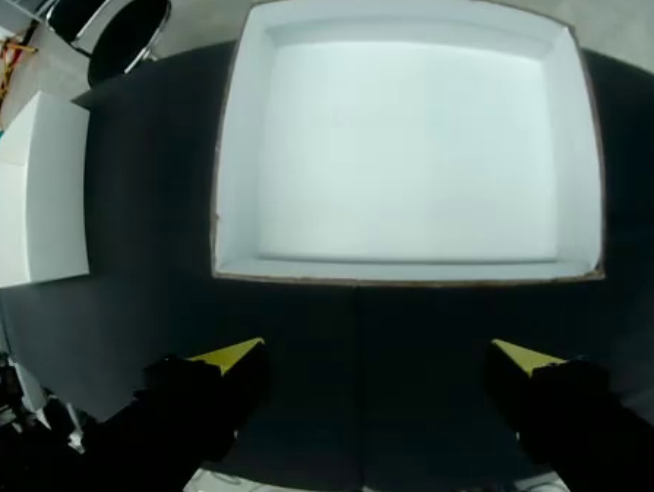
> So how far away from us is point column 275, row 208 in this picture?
14.2 inches
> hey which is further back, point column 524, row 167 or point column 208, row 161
Point column 208, row 161
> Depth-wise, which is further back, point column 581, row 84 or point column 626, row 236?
Point column 626, row 236
